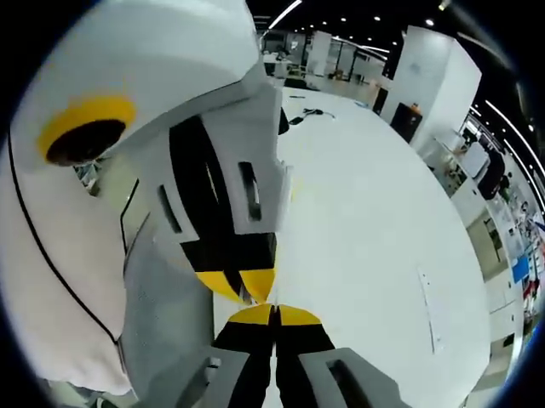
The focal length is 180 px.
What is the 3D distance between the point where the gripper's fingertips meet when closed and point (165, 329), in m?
0.26

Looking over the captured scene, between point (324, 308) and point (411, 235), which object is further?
point (411, 235)

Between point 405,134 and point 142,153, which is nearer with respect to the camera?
point 142,153

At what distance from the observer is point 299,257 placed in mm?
408

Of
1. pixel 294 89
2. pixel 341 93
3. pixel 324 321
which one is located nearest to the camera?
pixel 324 321

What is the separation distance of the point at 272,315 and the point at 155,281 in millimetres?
278

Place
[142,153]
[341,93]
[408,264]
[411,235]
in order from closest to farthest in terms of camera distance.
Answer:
[142,153] → [408,264] → [411,235] → [341,93]

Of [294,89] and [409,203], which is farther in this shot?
[294,89]

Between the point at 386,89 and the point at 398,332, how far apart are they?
351.2cm

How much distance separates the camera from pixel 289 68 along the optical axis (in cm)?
382.2

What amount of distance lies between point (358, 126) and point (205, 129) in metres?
1.16

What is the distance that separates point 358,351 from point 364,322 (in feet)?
0.24

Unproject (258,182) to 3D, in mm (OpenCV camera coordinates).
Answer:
(-6, -14, 69)

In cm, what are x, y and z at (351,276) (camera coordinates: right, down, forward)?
(18.7, 14.1, 38.9)

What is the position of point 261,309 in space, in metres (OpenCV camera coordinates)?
(-0.007, 0.051, 0.091)

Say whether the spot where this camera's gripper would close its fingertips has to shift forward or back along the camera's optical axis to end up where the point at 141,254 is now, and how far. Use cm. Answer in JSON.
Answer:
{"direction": "forward", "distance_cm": 11.8}

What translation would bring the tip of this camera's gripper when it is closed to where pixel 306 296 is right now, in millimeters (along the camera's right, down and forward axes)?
(61, 113, 230)

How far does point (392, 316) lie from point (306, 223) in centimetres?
34.4

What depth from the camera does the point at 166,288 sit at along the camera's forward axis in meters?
0.28

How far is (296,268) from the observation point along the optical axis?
39.4 centimetres

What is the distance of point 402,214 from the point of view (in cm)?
52.6

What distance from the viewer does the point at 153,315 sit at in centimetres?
22.1

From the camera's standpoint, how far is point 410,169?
72.5 cm

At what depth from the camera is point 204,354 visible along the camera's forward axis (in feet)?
0.16

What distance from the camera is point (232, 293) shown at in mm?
105

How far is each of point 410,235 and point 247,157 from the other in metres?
0.64

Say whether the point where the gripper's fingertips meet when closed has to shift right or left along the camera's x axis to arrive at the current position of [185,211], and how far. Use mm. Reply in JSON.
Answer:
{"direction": "left", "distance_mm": 53}
